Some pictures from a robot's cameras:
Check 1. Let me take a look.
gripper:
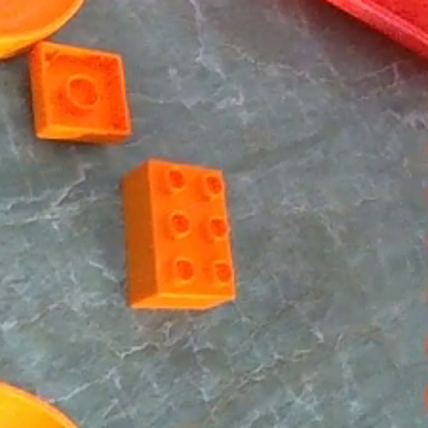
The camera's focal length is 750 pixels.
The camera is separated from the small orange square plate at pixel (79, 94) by 26 centimeters.
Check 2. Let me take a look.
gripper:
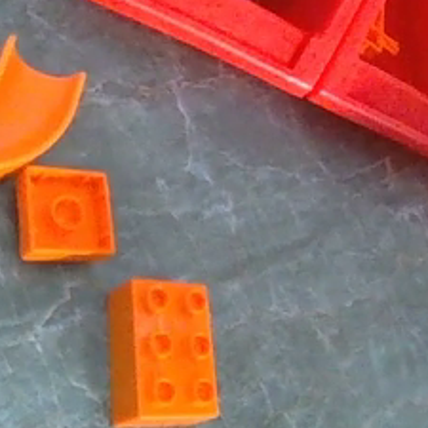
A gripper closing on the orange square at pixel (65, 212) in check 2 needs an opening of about 3 centimeters.
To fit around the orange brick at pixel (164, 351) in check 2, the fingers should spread 4 centimeters.
